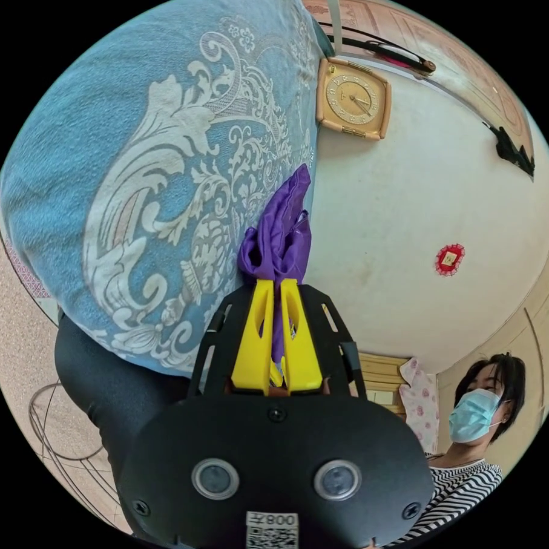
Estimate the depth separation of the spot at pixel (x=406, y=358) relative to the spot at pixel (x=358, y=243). Estimated 0.67 metres.
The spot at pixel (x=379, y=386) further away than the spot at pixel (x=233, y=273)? Yes.
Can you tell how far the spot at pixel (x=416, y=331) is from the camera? The depth is 1.44 metres.
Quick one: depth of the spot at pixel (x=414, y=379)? 1.50 metres.
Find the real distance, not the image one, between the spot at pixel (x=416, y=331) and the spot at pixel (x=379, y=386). Around 0.79 metres, point to point.
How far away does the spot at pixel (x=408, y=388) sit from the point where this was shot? Roughly 1.43 metres from the viewpoint.
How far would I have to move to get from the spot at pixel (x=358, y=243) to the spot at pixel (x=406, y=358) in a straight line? About 2.00 metres apart.
